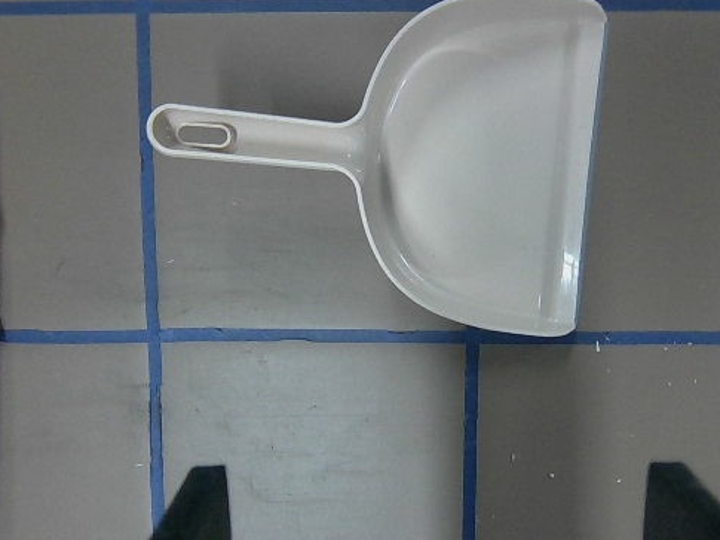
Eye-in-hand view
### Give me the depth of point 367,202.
482 mm

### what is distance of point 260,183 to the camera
513 mm

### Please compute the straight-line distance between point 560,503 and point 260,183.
328 mm

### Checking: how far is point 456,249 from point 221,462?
239 mm

